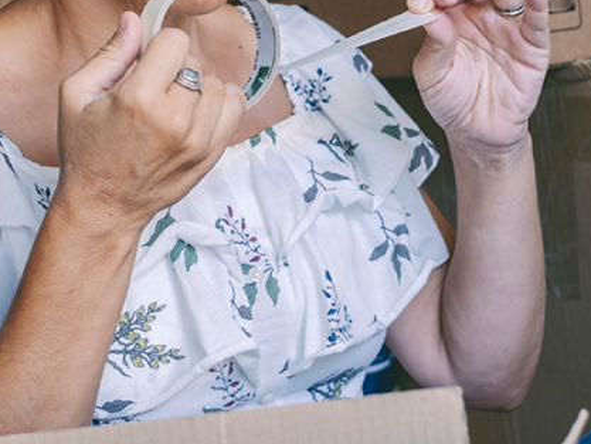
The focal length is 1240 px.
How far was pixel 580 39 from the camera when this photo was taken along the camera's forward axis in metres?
1.01

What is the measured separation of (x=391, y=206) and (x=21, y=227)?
30 centimetres

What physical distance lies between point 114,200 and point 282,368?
9.6 inches

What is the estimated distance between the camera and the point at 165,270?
873 mm

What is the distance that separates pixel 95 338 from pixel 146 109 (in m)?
0.15

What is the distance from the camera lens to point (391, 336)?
3.36ft

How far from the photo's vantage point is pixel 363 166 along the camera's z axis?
1.00 m

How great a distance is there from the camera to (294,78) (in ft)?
3.35

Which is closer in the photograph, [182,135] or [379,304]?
[182,135]

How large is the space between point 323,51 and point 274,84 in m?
0.23

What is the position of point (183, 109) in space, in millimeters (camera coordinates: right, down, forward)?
(-61, -61, 676)

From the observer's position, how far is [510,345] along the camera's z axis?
0.98 meters

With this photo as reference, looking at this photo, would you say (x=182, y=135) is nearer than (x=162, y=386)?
Yes

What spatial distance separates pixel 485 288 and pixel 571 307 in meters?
0.16

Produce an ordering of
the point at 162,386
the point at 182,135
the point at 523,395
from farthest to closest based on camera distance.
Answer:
the point at 523,395 → the point at 162,386 → the point at 182,135

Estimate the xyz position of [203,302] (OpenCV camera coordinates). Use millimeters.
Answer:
(-63, 56, 863)

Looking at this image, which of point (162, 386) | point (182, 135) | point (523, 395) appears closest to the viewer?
point (182, 135)

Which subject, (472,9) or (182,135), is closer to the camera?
(182,135)

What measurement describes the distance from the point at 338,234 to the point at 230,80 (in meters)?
0.20

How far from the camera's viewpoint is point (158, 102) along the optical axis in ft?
2.19

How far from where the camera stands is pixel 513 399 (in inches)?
40.3

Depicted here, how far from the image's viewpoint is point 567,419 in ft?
3.69

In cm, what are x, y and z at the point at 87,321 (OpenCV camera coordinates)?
(-12, 6, 73)
